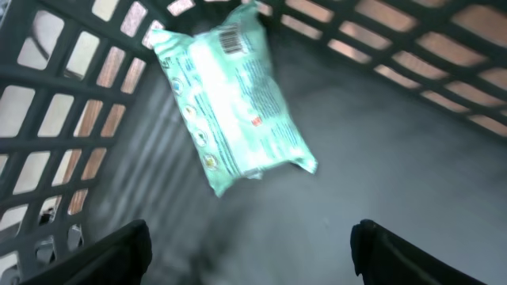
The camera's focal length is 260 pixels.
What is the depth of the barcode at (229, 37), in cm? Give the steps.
True span ≈ 1.9 cm
Edge pixels: (227, 25), (233, 53)
Apparent span = √((233 - 227)² + (53 - 25)²) = 29 px
Depth = focal length · true span / apparent span = 260 · 1.9 / 29 = 17.0 cm
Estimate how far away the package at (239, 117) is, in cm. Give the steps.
True span ≈ 9.9 cm
Edge pixels: (207, 32), (261, 173)
Apparent span = √((261 - 207)² + (173 - 32)²) = 151 px
Depth = focal length · true span / apparent span = 260 · 9.9 / 151 = 17.0 cm
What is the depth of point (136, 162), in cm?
20.1
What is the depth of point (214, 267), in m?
0.207
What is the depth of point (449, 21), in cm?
11.3
